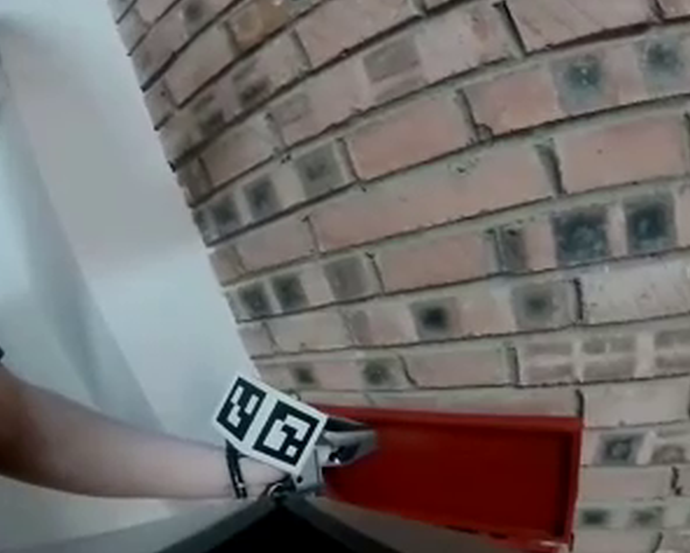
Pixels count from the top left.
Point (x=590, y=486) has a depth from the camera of 13.9 inches.
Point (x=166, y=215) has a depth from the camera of 17.6 inches.
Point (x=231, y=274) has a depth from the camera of 18.8 inches.
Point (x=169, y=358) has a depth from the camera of 17.1 inches.
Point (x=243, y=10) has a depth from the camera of 13.3 inches.
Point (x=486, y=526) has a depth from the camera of 16.2 inches.
